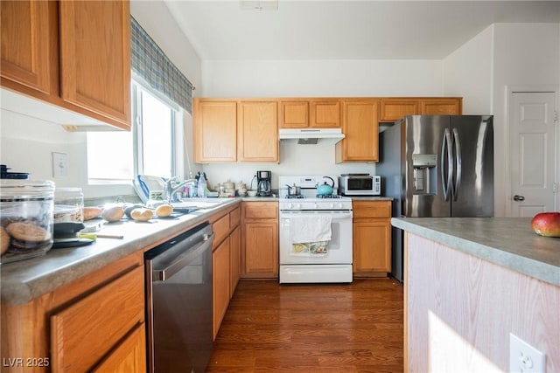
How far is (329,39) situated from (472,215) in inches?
96.6

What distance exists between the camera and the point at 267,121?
9.92 feet

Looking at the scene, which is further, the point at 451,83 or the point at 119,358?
the point at 451,83

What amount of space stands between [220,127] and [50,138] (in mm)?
2017

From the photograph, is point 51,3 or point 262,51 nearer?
point 51,3

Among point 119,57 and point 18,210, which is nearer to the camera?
point 18,210

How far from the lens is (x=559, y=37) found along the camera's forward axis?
2682 mm

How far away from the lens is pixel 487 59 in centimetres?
274

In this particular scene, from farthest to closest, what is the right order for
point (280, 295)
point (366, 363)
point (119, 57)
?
point (280, 295), point (366, 363), point (119, 57)

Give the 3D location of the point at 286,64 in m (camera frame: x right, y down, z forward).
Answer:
(0.09, -1.64, 3.34)

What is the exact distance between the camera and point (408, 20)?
256 cm

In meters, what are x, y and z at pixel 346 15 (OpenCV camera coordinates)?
(0.66, -1.69, 2.46)

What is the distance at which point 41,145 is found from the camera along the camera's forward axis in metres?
1.04

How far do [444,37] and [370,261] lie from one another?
2699 millimetres

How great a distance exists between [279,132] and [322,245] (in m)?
1.36

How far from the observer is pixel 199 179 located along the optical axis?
2.93 metres

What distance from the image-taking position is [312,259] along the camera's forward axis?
264 centimetres

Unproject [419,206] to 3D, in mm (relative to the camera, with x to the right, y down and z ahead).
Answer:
(1430, 206, 2561)

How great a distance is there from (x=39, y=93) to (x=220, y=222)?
123 cm

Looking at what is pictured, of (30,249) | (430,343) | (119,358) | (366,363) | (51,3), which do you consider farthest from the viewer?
(366,363)

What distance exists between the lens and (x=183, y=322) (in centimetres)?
103

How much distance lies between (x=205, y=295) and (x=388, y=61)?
11.8 feet

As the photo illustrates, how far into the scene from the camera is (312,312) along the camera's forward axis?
2049 mm
